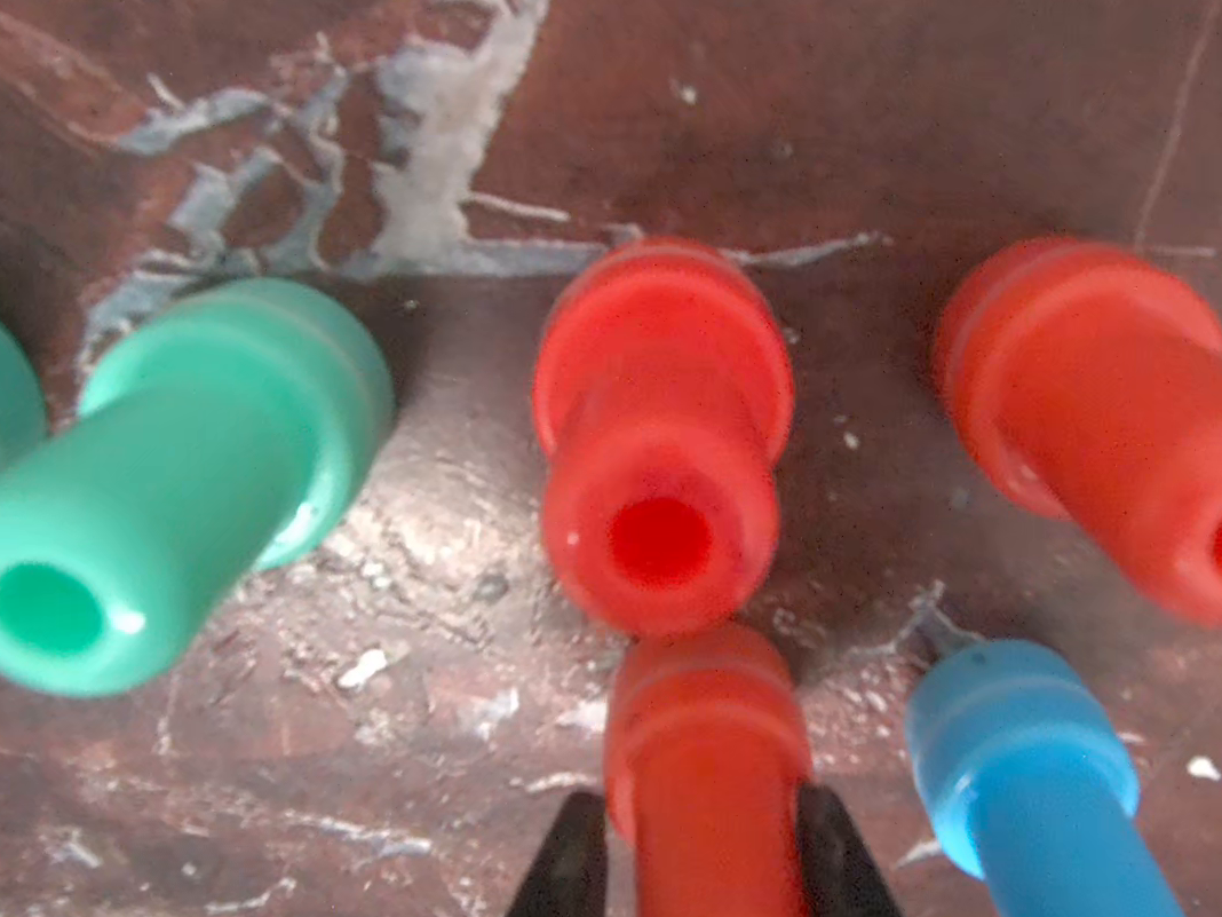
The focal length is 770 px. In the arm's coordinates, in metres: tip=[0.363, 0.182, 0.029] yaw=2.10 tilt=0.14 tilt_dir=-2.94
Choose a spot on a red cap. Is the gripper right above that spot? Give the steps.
Red cap: pixel (1123, 432)
Spot straight below the gripper: (702, 829)
Offset right in the picture ~ 0.032 m
Offset up in the picture ~ 0.055 m
Picture right, in the arm's axes = (cos(yaw), sin(yaw)) = (cos(2.10), sin(2.10)) = (-0.505, 0.863)
Picture up, in the arm's axes = (-sin(yaw), cos(yaw)) = (-0.863, -0.505)
Move = offset right * picture right + offset up * picture up = 0.032 * (-0.505, 0.863) + 0.055 * (-0.863, -0.505) = (-0.064, 0.000) m
New position = tip + move = (0.363, 0.182) + (-0.064, 0.000) = (0.299, 0.182) m
Distance to move = sqrt((-0.064)**2 + 0.000**2) = 0.064 m
Lined up (within 0.02 m)? 0.064 >= 0.02, so no
